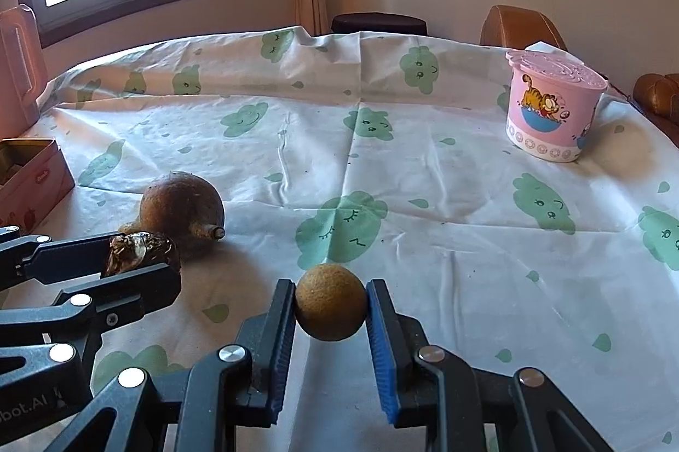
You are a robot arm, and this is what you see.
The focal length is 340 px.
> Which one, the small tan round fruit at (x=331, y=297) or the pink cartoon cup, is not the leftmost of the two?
the pink cartoon cup
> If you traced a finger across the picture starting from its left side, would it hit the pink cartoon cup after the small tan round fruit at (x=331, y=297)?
yes
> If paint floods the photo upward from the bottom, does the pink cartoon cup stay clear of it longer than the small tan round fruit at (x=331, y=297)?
yes
